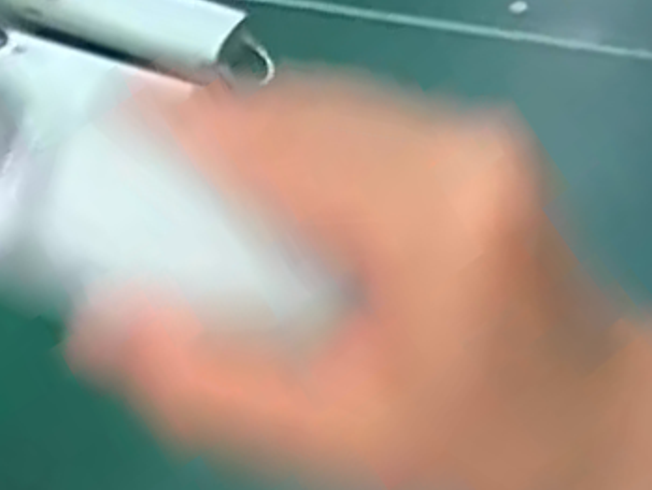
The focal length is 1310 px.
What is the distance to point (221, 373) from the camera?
289mm

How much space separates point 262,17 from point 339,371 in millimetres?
471

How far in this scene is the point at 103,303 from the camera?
11.42 inches

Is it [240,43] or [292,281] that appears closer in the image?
[292,281]

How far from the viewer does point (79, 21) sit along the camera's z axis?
637 mm

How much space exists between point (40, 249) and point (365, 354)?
77 mm

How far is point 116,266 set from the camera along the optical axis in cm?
29.0

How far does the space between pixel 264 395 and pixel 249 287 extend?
24 mm

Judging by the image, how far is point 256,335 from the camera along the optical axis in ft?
0.940

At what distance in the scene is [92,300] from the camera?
29.0 centimetres

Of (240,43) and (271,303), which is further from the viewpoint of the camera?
(240,43)

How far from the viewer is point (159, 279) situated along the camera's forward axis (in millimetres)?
289

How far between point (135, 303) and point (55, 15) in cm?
38.1

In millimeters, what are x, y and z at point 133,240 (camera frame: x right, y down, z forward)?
(-43, -1, 289)

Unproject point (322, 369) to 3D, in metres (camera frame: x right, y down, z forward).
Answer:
(-0.001, 0.027, 0.284)

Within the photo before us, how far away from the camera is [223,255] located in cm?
28.6

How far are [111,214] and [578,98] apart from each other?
46.6 centimetres

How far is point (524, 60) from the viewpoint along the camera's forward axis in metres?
0.695

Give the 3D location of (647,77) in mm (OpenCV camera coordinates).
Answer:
(161, -84, 677)

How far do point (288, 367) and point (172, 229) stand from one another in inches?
1.56

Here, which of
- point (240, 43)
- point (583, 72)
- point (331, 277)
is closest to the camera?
point (331, 277)

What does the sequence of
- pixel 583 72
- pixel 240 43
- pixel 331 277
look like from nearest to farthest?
1. pixel 331 277
2. pixel 240 43
3. pixel 583 72

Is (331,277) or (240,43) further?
(240,43)
